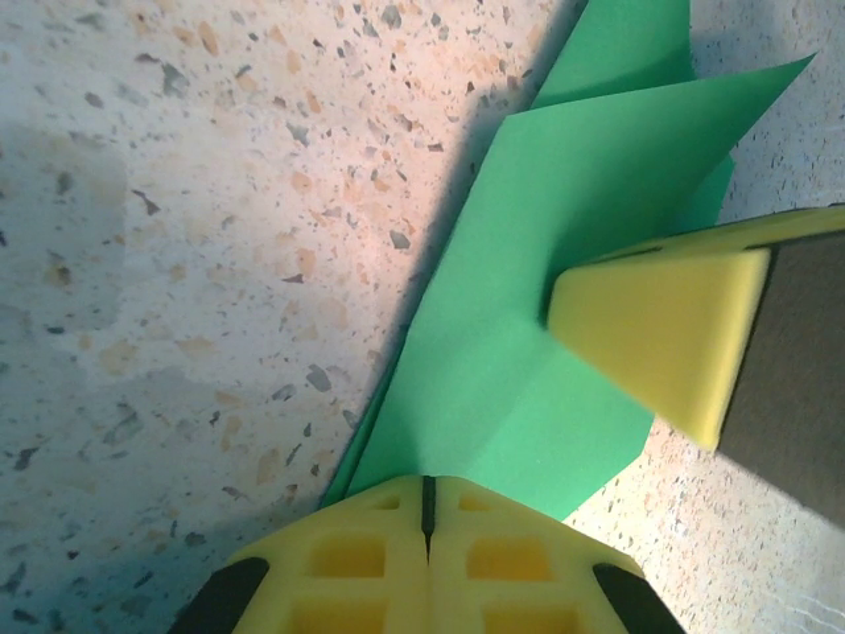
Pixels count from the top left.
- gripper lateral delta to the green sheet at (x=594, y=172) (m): right 0.04
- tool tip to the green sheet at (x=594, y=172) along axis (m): 0.05
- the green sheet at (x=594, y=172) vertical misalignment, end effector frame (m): up 0.05
